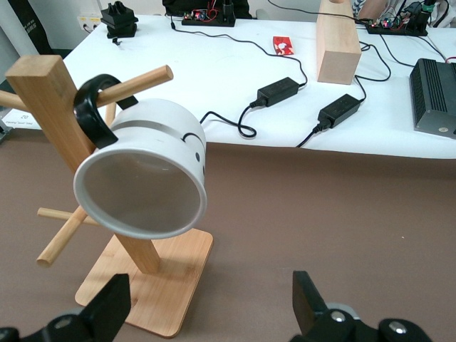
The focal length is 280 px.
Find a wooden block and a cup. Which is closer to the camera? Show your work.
Wooden block: at (338, 42), depth: about 74.0 cm
Cup: at (138, 185), depth: about 24.5 cm
Comparison: 24.5 < 74.0
Answer: cup
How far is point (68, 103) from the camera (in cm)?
18.8
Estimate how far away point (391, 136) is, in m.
0.638
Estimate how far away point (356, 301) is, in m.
0.396
